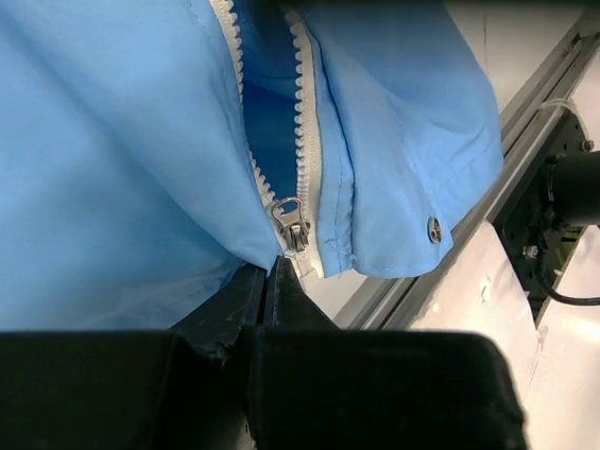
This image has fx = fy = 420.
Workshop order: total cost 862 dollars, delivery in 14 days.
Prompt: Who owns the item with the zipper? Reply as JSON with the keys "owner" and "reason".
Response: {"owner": null, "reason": "The photo can't show who owns it."}

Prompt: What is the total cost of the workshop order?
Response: The total cost of the workshop order is 862 dollars.

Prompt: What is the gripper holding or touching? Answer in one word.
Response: Jacket

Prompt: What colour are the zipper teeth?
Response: Off-white or cream

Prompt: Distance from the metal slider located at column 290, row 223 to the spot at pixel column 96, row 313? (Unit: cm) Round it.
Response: It comes to 7 cm.

